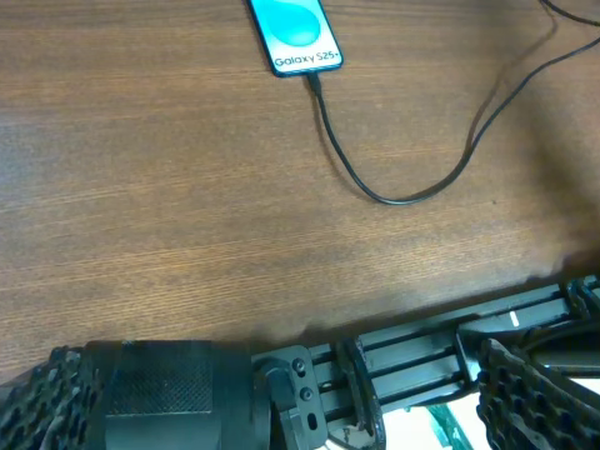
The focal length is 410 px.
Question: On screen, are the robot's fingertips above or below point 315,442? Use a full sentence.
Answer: The robot's fingertips appear above point 315,442 in the image.

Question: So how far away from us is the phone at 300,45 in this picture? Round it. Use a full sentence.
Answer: The camera is separated from the phone at 300,45 by 40 cm.

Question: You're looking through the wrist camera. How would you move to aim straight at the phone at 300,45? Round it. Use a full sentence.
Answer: To face the phone at 300,45 head-on, the hand should translate 1 cm to the right and 6 cm up.

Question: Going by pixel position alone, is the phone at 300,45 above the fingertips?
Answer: Yes.

